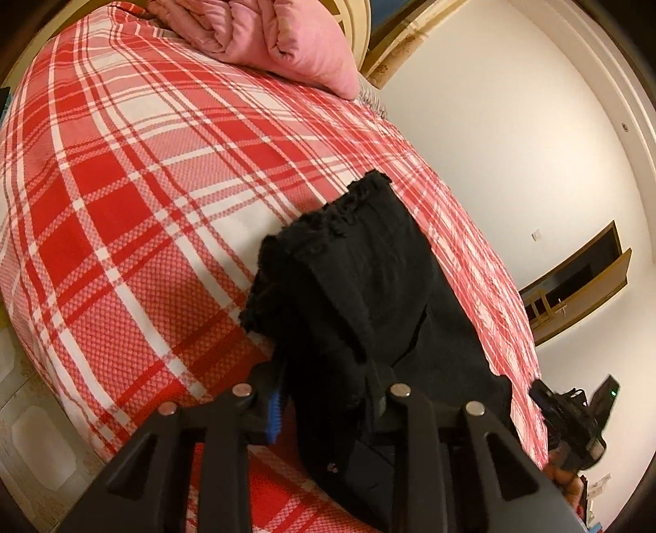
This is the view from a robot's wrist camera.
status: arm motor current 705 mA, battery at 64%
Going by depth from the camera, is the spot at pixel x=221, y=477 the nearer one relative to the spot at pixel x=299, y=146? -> yes
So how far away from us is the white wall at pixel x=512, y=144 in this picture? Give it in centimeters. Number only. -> 137.5
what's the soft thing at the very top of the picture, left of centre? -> a pink folded blanket
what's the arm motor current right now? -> the arm motor current is 705 mA.
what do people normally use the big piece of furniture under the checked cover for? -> it's a bed, so it's used for sleeping or resting on.
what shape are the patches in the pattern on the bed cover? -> squares and rectangles
